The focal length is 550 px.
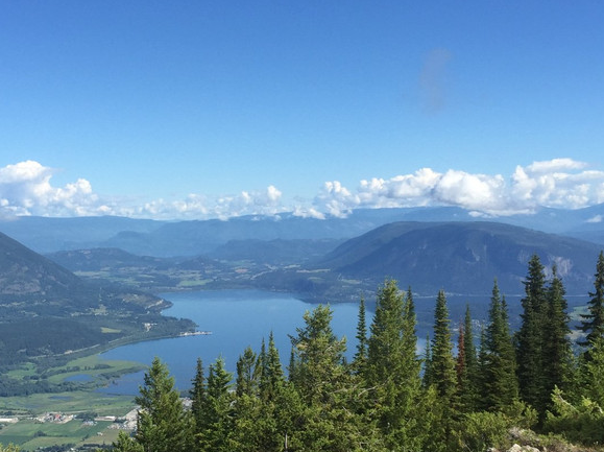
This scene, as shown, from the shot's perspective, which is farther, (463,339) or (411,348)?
(463,339)

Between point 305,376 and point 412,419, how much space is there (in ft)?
25.8

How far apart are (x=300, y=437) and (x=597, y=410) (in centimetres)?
1614

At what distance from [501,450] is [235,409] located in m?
15.1

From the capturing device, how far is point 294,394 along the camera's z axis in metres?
18.5

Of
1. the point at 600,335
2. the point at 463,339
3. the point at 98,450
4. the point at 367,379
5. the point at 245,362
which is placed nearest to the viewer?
the point at 98,450

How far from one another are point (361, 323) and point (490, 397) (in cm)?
2053

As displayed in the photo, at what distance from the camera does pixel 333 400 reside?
21781 millimetres

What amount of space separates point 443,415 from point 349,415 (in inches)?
835

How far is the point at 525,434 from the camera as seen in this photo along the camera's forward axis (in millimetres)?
21378

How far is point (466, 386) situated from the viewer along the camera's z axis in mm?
49021

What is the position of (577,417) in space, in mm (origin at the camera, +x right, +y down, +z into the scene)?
(11221, 8147, 24499)

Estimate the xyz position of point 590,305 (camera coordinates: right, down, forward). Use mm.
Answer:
(26012, 7836, 55698)

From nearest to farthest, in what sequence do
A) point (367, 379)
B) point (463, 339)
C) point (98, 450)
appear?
1. point (98, 450)
2. point (367, 379)
3. point (463, 339)

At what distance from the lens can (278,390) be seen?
829 inches

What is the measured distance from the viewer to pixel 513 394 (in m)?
44.8

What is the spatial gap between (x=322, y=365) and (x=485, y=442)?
7.16 metres

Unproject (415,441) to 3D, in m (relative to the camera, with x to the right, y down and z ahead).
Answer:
(5.54, 10.90, 27.86)

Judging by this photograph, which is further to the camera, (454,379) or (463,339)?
(463,339)

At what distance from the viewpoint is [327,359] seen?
85.6ft

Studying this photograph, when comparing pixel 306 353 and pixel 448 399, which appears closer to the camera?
pixel 306 353

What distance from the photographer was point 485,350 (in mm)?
55039

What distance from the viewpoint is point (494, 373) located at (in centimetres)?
4563
